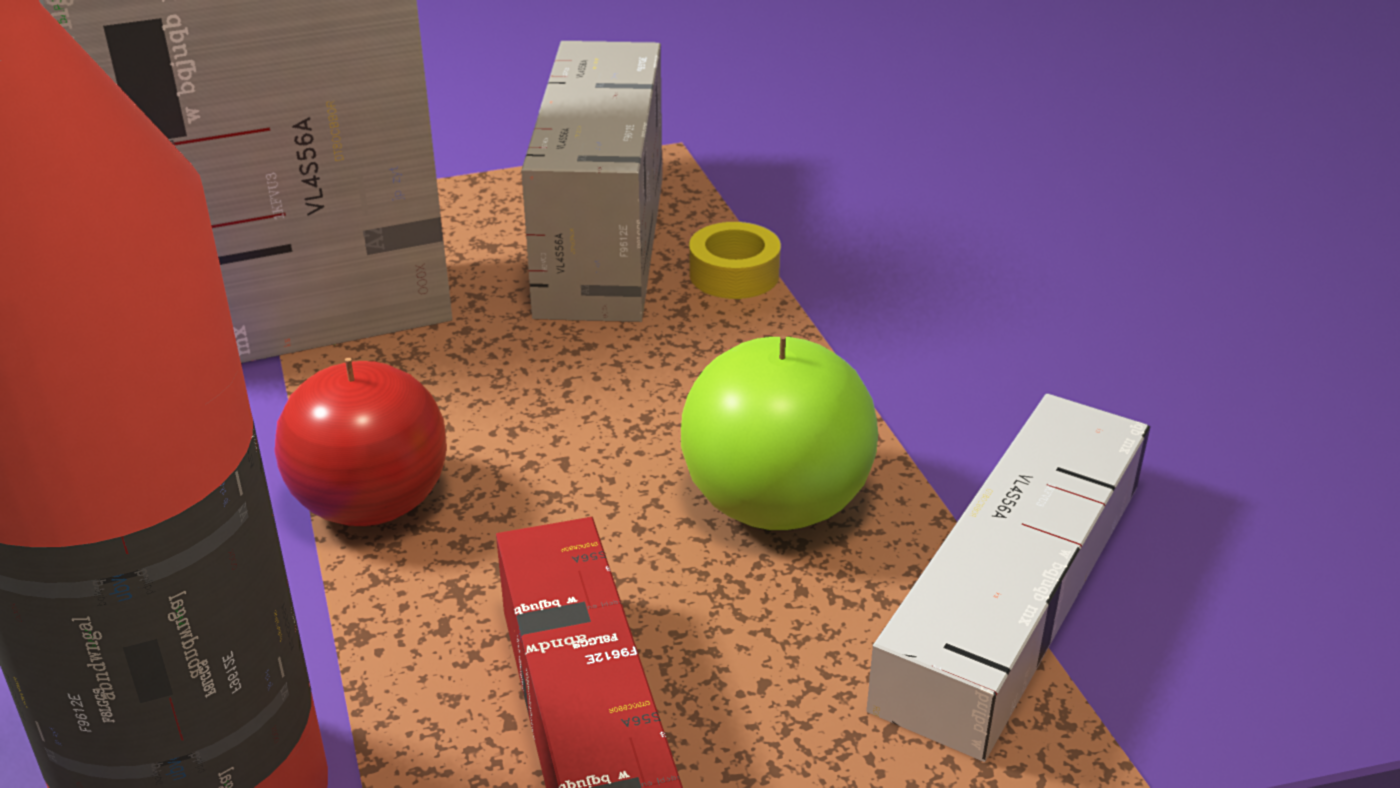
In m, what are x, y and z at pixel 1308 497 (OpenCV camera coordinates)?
(0.268, 0.046, 0.659)

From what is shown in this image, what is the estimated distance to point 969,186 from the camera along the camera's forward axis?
0.89 meters

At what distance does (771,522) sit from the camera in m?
0.61

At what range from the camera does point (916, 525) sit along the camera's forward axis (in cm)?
64.0

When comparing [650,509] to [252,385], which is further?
[252,385]

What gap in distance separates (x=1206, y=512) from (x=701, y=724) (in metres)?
0.25

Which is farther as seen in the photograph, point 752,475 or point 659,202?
point 659,202

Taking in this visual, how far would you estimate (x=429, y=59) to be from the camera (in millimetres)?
1043

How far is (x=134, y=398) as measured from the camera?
1.261 ft

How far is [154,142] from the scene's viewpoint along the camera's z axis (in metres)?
0.38

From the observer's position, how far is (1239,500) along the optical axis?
657 millimetres

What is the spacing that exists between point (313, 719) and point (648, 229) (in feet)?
1.19

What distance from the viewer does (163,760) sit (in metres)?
0.45

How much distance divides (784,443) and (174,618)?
9.82 inches

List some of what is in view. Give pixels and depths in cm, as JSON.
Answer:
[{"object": "box", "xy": [1006, 577], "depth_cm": 56.2}]

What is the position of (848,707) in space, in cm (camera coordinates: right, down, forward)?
(5.5, 11.7, 55.7)

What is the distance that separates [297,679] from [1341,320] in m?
0.56

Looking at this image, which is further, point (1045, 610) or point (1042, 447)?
point (1042, 447)
